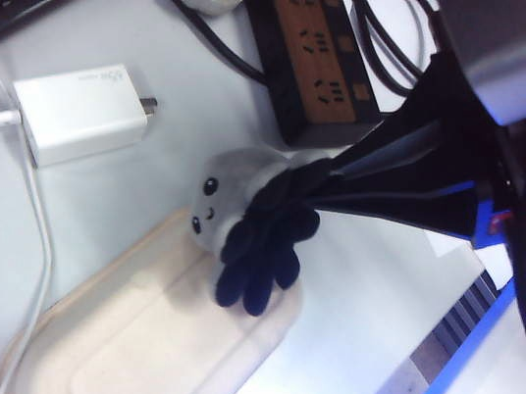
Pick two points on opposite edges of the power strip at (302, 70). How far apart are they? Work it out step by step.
Real size ≈ 7.5 cm
Endpoints: (267, 80), (361, 55)
Size in the image = √((361 - 267)² + (80 - 55)²) = 97 px
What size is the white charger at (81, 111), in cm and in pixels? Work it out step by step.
Real size ≈ 6.9 cm
Endpoints: (23, 125), (139, 98)
Size in the image = √((139 - 23)² + (125 - 98)²) = 119 px
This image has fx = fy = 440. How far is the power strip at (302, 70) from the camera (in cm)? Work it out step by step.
Depth = focal length · real size / size in the image = 440 · 7.5 / 97 = 34.0 cm
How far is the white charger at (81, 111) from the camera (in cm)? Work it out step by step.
Depth = focal length · real size / size in the image = 440 · 6.9 / 119 = 25.5 cm
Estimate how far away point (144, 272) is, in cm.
23.4
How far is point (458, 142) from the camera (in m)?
0.193
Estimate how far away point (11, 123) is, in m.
0.274
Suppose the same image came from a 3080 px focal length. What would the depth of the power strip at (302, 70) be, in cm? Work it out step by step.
Depth = focal length · real size / size in the image = 3080 · 7.5 / 97 = 238.1 cm
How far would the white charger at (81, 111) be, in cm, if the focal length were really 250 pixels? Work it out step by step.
Depth = focal length · real size / size in the image = 250 · 6.9 / 119 = 14.5 cm
